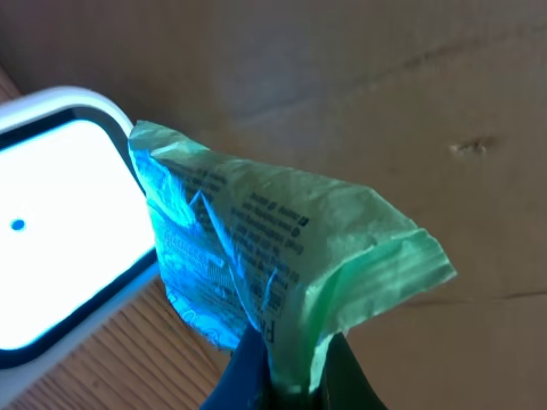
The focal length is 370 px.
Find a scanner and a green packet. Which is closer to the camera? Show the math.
Scanner: pixel (23, 216), depth ≈ 12.9 cm
Green packet: pixel (275, 256), depth ≈ 7.6 cm
Compare the depths: 7.6 < 12.9
Answer: green packet
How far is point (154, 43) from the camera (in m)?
0.193
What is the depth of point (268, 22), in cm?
17.2
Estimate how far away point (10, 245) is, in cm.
12.5
